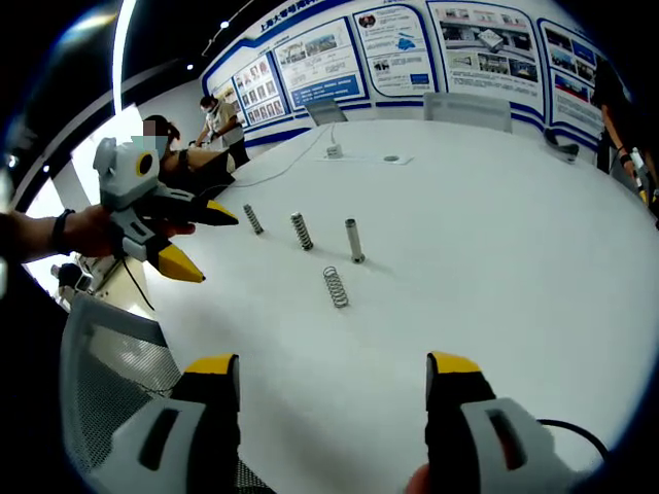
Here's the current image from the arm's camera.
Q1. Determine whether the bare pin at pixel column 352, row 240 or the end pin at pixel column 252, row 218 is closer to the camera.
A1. That would be the bare pin.

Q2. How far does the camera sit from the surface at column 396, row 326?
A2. Roughly 19.2 cm from the viewpoint.

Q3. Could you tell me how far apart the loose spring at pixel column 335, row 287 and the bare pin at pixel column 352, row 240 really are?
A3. Around 5.6 cm, point to point.

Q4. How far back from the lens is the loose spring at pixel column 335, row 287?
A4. 23.5 cm, roughly.

